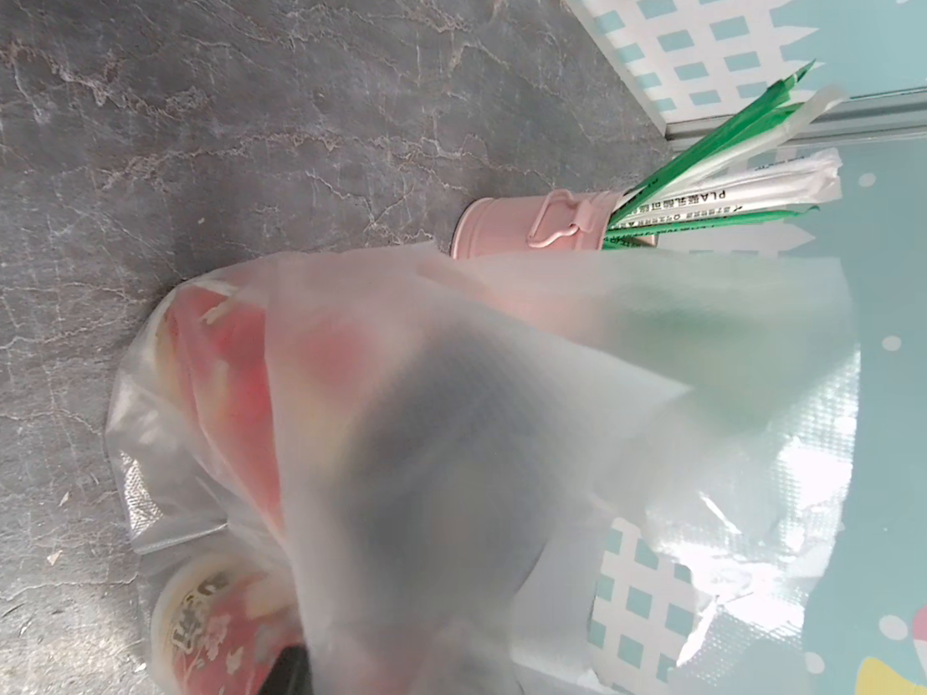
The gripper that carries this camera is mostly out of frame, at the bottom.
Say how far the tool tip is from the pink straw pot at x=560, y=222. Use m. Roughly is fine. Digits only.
0.32
